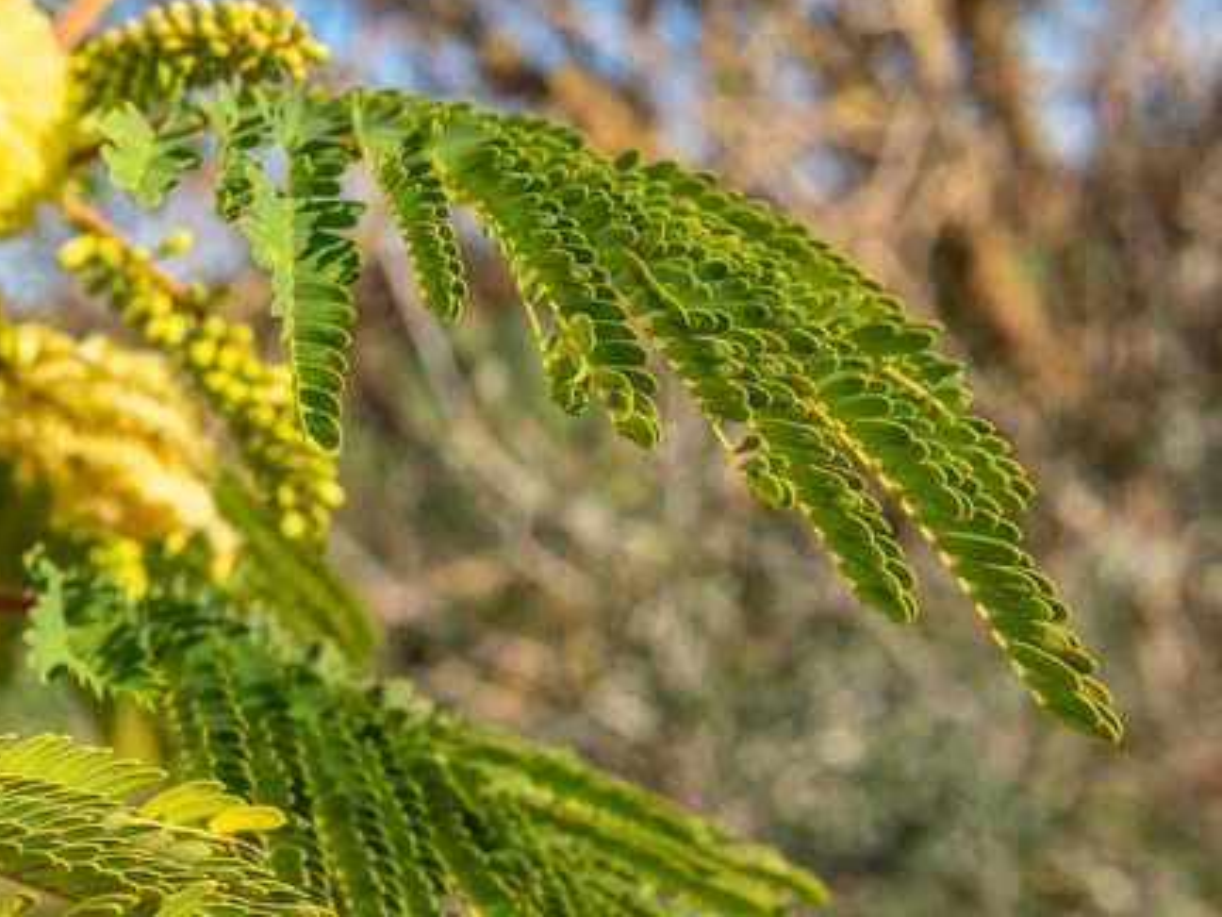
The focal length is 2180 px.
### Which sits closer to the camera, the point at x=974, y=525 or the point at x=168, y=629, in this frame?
the point at x=974, y=525

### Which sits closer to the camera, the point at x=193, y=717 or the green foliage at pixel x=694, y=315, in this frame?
the green foliage at pixel x=694, y=315

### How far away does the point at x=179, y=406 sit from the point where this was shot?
32.2 cm

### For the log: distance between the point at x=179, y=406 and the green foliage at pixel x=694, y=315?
10.3 cm

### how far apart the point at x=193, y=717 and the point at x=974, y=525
10.8 cm

